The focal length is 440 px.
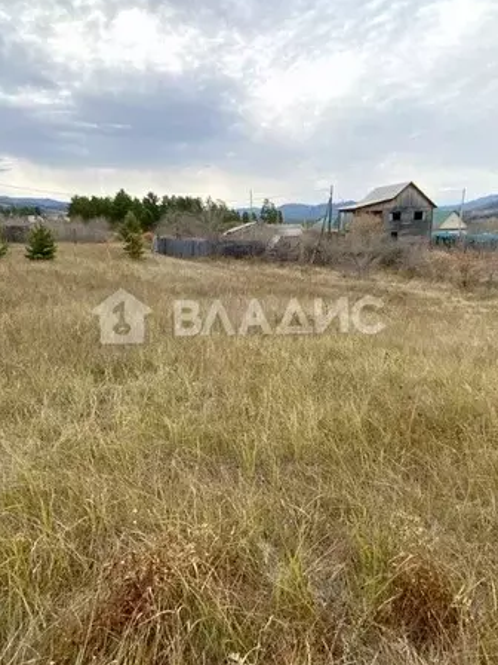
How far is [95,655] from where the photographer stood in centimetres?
144

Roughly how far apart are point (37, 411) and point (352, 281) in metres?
17.4

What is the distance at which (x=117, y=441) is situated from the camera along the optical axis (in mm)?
2958

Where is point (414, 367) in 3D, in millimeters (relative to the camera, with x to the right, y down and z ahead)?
(1762, 366, 4733)

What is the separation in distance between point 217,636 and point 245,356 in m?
3.68

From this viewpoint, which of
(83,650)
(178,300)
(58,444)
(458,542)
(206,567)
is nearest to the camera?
(83,650)

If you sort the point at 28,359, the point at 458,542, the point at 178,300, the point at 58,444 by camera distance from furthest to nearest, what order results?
the point at 178,300 > the point at 28,359 > the point at 58,444 > the point at 458,542

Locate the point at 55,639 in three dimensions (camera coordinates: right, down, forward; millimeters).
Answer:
(-674, 1059, 1502)

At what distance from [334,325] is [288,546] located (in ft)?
19.1

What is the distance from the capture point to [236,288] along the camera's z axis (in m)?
13.1

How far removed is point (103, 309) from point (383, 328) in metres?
5.07

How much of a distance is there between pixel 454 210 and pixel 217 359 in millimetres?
56126

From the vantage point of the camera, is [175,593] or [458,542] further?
[458,542]

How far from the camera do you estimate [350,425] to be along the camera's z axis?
3244 mm

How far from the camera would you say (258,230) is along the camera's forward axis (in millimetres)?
36904

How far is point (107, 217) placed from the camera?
49.9m

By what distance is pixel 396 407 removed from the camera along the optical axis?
3.55m

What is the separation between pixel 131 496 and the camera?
7.53ft

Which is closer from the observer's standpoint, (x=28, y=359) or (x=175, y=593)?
(x=175, y=593)

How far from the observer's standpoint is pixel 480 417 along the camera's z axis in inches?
133

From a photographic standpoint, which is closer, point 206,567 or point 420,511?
point 206,567

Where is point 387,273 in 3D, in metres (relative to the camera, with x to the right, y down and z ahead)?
(7.33, -3.15, 23.40)

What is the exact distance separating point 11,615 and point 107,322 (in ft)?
18.5
